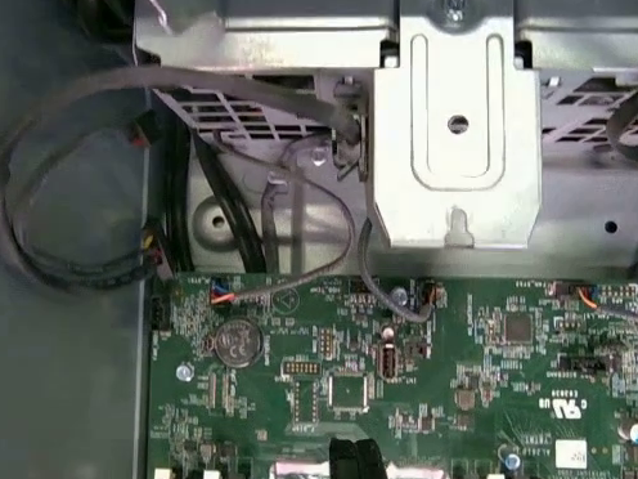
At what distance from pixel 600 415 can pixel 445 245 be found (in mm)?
135

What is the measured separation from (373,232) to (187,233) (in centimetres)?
9.0

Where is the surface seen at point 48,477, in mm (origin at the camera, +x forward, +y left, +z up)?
(153, 83, -72)

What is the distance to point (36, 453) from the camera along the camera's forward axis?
14.7 cm

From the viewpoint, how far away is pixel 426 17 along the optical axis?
0.15 m

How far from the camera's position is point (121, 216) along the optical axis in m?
0.20

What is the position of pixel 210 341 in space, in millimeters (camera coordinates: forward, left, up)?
(226, 48, -45)

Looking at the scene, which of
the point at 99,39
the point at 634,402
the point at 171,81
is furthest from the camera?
the point at 634,402

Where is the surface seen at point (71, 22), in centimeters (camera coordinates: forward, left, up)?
(16.2, 8.0, 7.0)

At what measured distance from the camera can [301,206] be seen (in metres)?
0.24

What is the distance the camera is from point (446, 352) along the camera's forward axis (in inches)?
8.76

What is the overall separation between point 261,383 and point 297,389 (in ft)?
0.05

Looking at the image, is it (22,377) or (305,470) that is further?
(305,470)

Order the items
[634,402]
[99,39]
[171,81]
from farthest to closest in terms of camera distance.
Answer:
[634,402]
[99,39]
[171,81]

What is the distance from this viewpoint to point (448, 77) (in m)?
0.15

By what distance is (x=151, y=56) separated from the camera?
0.16 metres

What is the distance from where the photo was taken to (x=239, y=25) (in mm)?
152

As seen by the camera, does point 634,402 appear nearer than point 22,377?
No

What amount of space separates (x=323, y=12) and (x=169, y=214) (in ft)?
0.42

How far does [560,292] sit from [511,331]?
1.08 inches

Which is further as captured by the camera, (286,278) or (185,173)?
(185,173)

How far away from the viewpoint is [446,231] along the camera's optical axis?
0.14 m

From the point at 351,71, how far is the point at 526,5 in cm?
5.4
